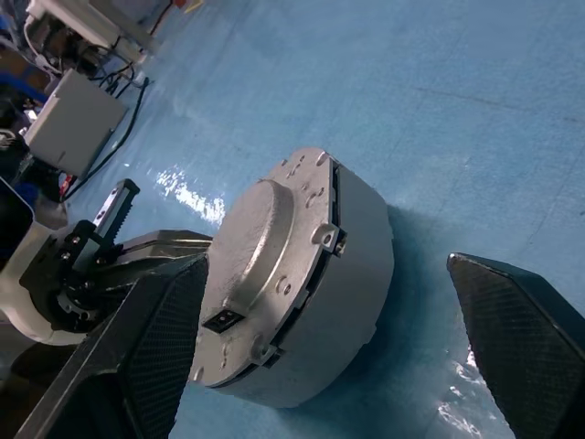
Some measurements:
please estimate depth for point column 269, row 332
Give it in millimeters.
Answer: about 109 mm
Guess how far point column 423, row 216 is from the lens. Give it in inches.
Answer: about 6.1 in
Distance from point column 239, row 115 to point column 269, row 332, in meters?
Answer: about 0.259 m
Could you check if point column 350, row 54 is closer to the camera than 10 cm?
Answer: nope
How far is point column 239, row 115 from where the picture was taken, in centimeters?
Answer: about 33.0 cm
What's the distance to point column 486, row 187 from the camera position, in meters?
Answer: about 0.143 m
